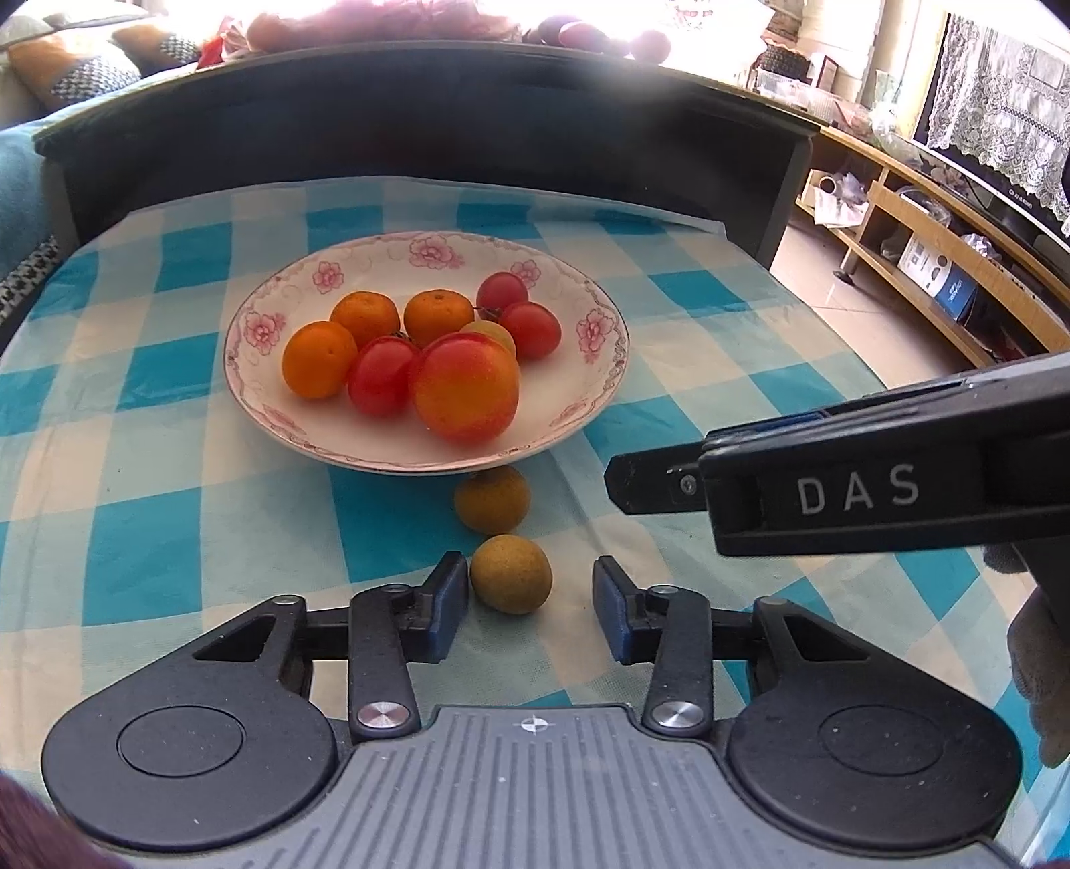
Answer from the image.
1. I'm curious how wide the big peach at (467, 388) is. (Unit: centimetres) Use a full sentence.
To grasp the big peach at (467, 388), the gripper must open about 4.0 centimetres.
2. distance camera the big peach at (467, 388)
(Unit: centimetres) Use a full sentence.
Looking through the camera, the big peach at (467, 388) is about 17.6 centimetres away.
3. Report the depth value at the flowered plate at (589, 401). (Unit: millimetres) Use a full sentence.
The z-distance from the camera to the flowered plate at (589, 401) is 195 millimetres.
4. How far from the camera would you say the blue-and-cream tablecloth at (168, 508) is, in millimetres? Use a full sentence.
From the lens, the blue-and-cream tablecloth at (168, 508) is about 162 millimetres away.
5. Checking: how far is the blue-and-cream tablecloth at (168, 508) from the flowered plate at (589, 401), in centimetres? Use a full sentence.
Taking depth into account, the blue-and-cream tablecloth at (168, 508) and the flowered plate at (589, 401) are 17.8 centimetres apart.
